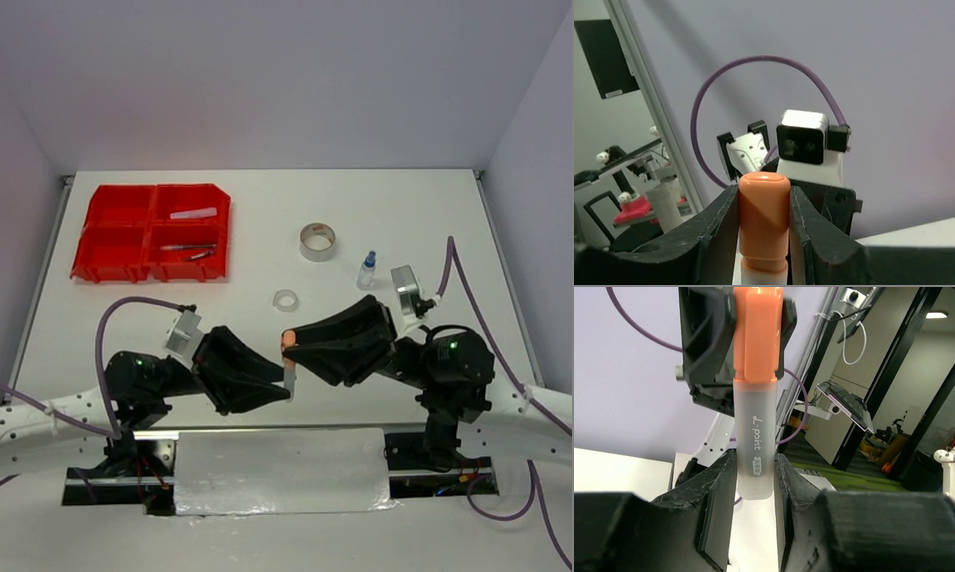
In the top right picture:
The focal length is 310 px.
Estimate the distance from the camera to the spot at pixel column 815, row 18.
About 70.5 centimeters.
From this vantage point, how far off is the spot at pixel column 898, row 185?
About 76.3 centimeters.
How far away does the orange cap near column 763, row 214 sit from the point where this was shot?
About 13.3 centimeters.
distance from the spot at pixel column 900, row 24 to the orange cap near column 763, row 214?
About 69.1 centimeters.
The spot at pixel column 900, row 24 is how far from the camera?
About 67.7 centimeters.
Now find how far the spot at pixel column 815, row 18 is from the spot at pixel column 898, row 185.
About 46.1 centimeters.
